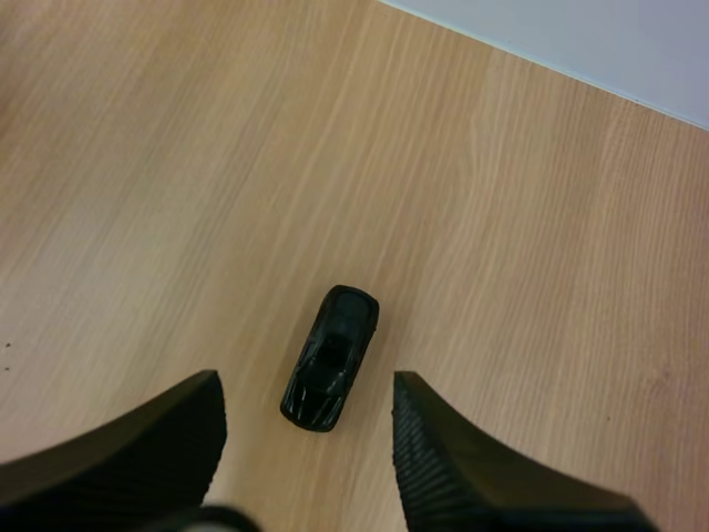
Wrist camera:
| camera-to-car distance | 0.19 m |
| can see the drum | N |
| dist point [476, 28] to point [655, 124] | 0.13 m |
